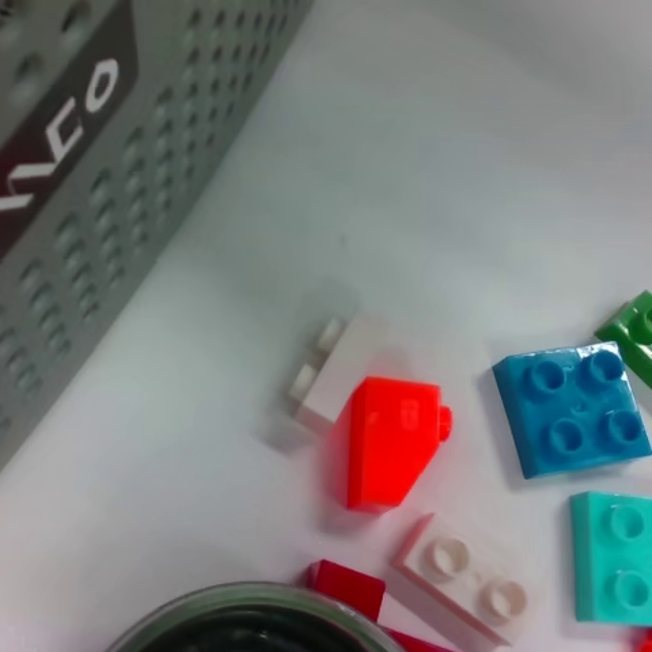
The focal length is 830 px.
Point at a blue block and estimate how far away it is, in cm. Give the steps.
Position in the image: (575, 420)
Edges: (509, 423), (632, 392)
Size in the image = √((632 - 509)² + (423 - 392)²) = 127 px
Physical size ≈ 3.2 cm
Distance from the camera = focal length · physical size / size in the image = 830 · 3.2 / 127 = 20.9 cm
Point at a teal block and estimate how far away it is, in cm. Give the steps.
Position in the image: (625, 535)
Edges: (626, 496), (626, 622)
Size in the image = 622 - 496 = 126 px
Physical size ≈ 3.0 cm
Distance from the camera = focal length · physical size / size in the image = 830 · 3.0 / 126 = 19.8 cm
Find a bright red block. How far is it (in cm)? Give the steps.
Position in the image: (400, 427)
Edges: (396, 506), (403, 382)
Size in the image = √((403 - 396)² + (506 - 382)²) = 124 px
Physical size ≈ 3.0 cm
Distance from the camera = focal length · physical size / size in the image = 830 · 3.0 / 124 = 20.1 cm
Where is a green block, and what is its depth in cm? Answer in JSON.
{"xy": [647, 332], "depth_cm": 22.0}
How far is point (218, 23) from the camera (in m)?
0.158
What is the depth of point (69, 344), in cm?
17.9
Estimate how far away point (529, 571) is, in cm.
20.7
